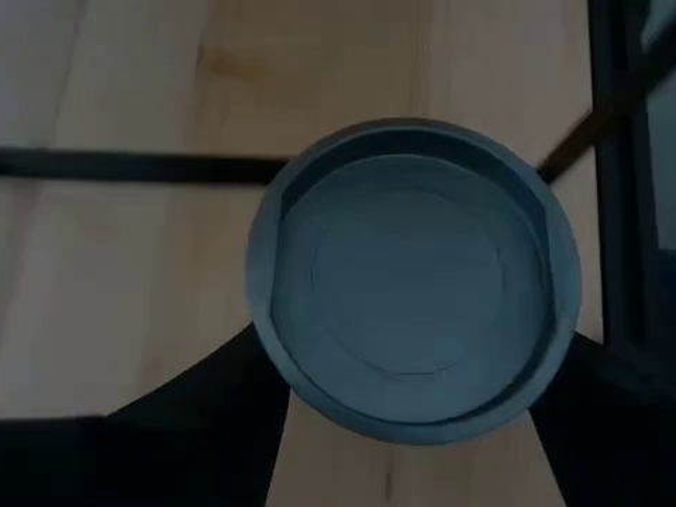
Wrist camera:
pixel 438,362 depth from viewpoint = 3.4 in
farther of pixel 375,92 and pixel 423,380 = pixel 375,92
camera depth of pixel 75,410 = 6.1 in
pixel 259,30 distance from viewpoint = 7.4 in
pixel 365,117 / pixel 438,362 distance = 4.6 in
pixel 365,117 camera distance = 7.0 in
